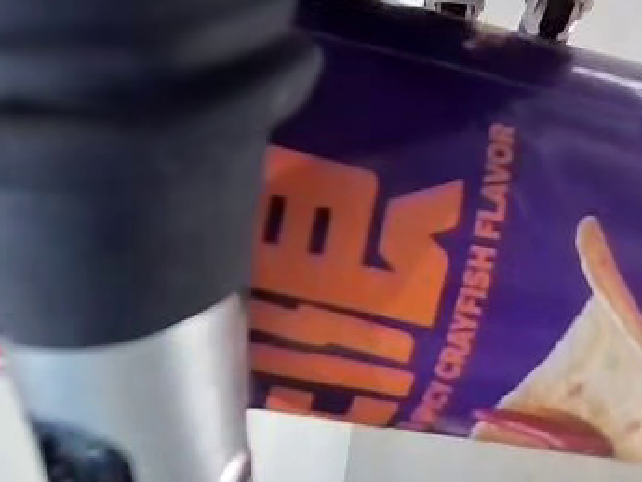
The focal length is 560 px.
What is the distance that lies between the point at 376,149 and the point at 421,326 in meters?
0.03

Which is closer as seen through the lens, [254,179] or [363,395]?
[254,179]

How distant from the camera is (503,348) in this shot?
3.53 inches

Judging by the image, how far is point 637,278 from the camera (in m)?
0.09

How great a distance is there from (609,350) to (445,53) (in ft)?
0.18

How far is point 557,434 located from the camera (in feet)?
0.32

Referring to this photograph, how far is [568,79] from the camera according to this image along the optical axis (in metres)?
0.09

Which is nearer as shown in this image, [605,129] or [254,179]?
[254,179]

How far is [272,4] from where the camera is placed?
5.0cm

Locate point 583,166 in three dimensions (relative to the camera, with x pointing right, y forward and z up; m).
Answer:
(0.040, 0.084, 0.011)

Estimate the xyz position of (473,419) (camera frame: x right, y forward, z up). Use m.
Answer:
(0.026, 0.097, -0.030)

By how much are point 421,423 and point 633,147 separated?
56 mm

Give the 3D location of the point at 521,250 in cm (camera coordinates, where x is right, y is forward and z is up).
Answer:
(3.1, 8.5, -0.1)

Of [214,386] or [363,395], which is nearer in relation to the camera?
[214,386]

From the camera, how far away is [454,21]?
3.59 inches

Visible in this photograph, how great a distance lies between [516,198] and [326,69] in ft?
0.11

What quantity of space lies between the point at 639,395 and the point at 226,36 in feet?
0.28

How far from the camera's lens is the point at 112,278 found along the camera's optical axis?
56mm

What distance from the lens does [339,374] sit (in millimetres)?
88

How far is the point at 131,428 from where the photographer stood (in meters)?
0.07

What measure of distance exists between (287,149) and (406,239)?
0.02 m
